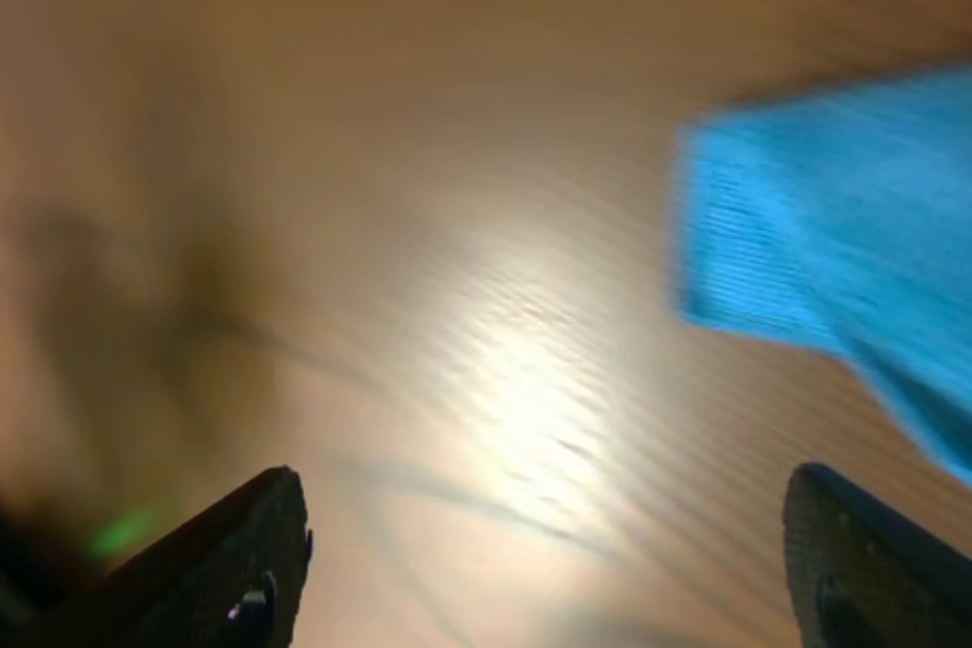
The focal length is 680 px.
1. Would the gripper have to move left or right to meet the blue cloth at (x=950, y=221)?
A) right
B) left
A
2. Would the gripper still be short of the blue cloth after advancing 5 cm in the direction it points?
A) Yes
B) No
A
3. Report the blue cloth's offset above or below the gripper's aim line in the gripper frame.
up: 1.2 cm
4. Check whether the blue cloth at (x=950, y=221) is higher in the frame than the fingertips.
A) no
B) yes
B
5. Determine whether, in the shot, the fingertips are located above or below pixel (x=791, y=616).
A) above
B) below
A
